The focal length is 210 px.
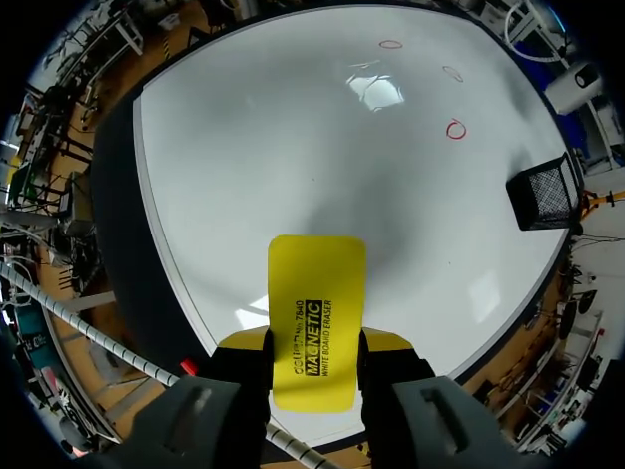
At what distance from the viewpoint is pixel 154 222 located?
7.20 inches

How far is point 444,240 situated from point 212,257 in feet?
0.741

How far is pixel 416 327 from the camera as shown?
17.5 cm

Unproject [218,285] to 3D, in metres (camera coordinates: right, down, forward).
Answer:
(-0.088, 0.048, 0.179)

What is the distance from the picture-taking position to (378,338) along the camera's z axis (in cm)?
8.6

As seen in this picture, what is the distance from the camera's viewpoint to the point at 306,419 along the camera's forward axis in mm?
169

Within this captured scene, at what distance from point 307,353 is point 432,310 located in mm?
152

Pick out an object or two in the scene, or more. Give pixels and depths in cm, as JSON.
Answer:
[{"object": "eraser", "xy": [316, 279], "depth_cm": 9.3}]

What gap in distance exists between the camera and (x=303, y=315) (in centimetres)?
9.1

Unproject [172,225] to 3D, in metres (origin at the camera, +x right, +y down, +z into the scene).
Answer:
(-0.145, -0.011, 0.182)

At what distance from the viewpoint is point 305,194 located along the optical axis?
0.601ft

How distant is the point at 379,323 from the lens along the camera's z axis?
176mm

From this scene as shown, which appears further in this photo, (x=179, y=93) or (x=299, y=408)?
(x=179, y=93)

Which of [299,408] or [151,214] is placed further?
[151,214]

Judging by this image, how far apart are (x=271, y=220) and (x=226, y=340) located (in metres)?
0.118

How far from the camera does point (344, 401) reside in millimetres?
85

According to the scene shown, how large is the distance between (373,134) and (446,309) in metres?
0.194
